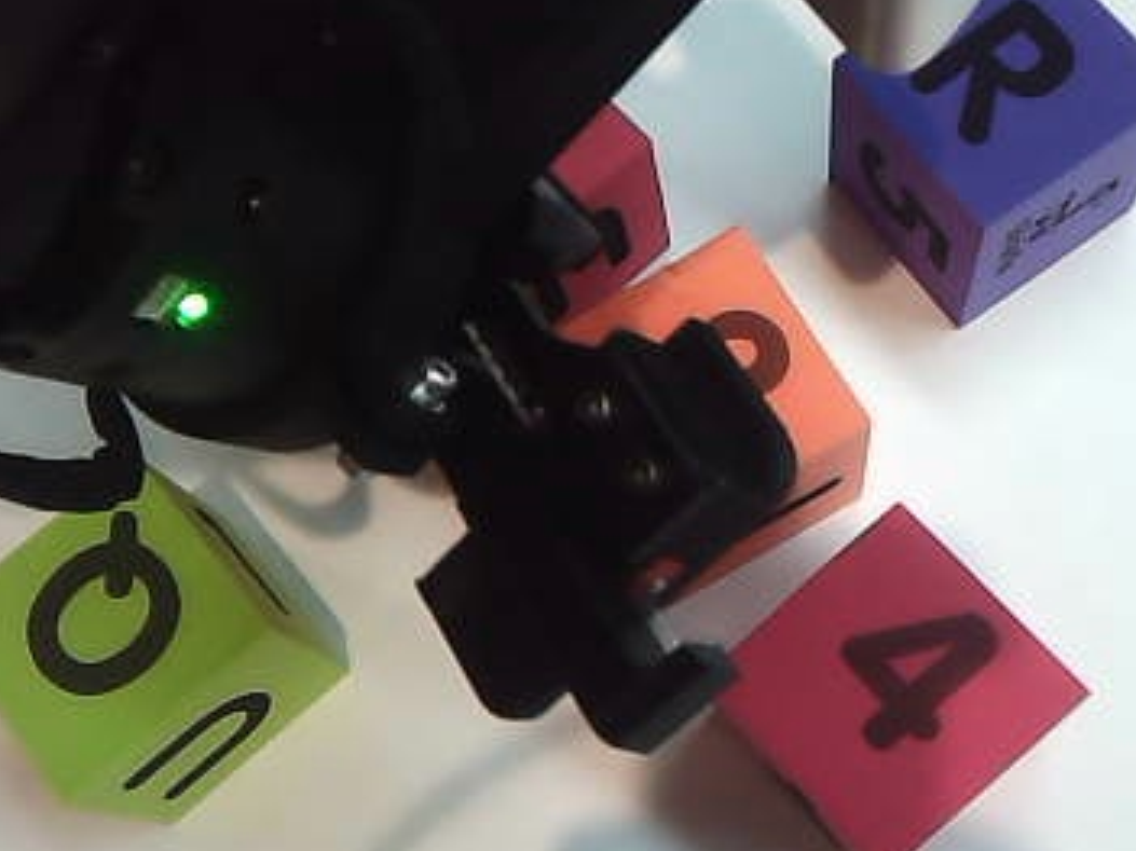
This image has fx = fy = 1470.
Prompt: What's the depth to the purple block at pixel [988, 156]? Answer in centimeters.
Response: ~29.8 cm

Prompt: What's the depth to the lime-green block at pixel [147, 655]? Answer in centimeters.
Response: ~28.9 cm

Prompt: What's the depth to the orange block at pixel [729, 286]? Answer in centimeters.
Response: ~29.6 cm

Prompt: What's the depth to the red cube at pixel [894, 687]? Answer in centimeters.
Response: ~27.1 cm

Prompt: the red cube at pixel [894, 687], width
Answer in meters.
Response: ~0.051 m

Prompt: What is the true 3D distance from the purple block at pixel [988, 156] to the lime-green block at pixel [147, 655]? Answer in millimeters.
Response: ~195 mm

